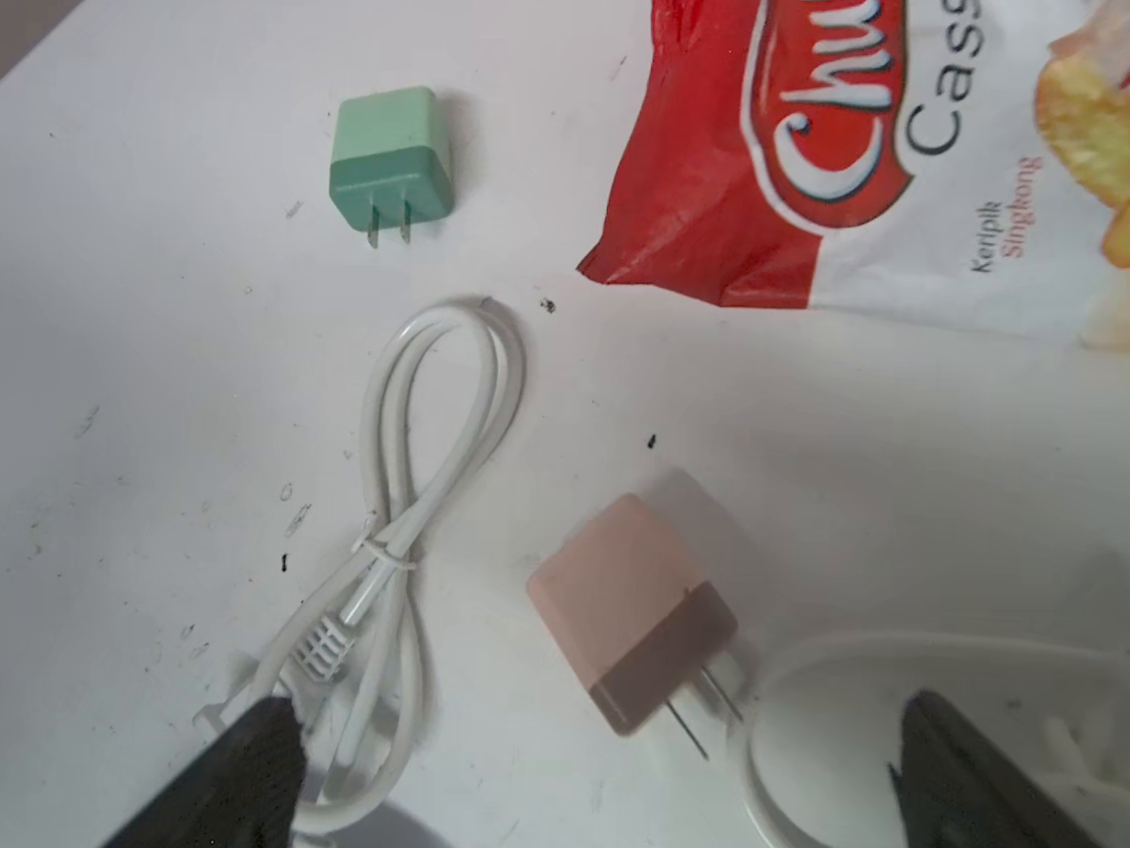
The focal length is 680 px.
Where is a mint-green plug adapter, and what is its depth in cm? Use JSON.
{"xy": [389, 167], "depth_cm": 25.3}
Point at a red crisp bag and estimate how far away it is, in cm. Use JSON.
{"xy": [997, 113], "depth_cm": 20.9}
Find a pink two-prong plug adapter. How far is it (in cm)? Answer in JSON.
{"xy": [620, 603], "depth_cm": 18.0}
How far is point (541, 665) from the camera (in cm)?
20.1
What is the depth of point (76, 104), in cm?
33.0
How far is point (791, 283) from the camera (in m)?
0.222
